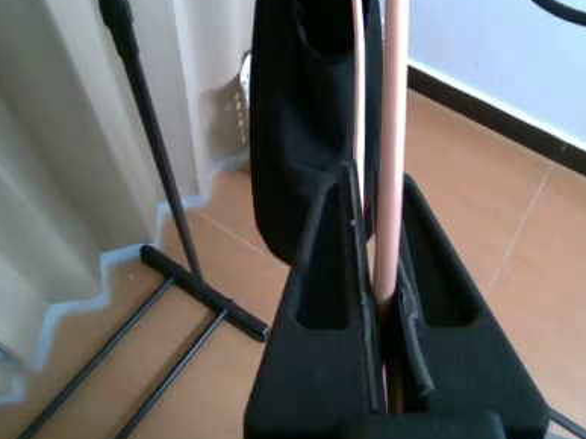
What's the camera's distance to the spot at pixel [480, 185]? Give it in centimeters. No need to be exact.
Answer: 146 cm or so.
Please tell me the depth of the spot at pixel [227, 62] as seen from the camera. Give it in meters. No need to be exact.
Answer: The camera is 1.18 m from the spot at pixel [227, 62].
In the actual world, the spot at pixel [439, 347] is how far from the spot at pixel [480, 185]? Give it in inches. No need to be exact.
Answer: My estimate is 59 in.
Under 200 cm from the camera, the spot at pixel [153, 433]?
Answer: yep
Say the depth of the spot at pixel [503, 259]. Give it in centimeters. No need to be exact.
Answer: I'd estimate 132 cm.
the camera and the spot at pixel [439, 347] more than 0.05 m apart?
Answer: yep
